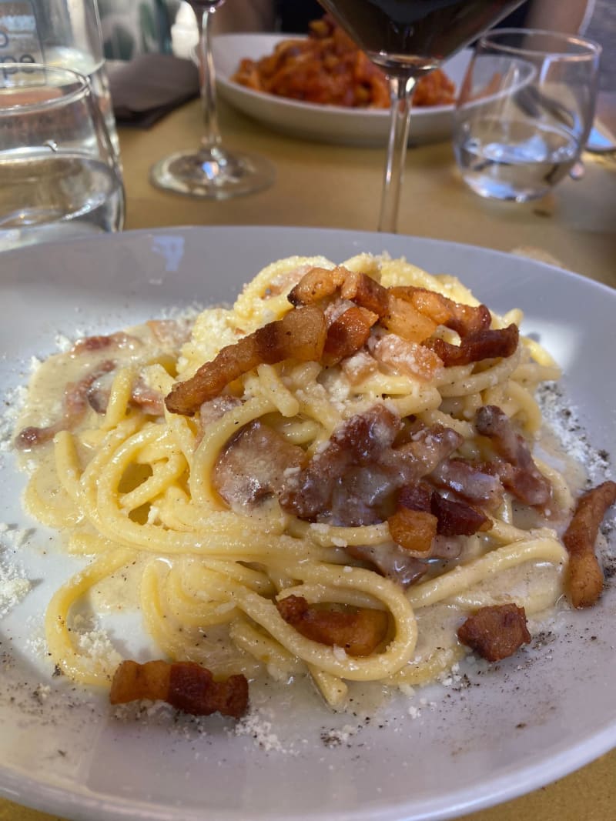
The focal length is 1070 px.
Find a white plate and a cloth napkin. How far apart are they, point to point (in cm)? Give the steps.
White plate: pixel (323, 115), depth ≈ 73.5 cm
Cloth napkin: pixel (151, 88), depth ≈ 81.6 cm
Gap in the image plane ≈ 13.7 cm
Depth gap = 81.6 - 73.5 = 8.1 cm
Straight-line distance = √(gap in the image plane² + depth gap²) = √(13.7² + 8.1²) = 15.9 cm
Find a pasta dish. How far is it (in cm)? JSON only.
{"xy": [333, 72], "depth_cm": 76.0}
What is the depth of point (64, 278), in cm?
55.7
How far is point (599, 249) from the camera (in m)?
0.667
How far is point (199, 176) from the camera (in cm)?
71.8
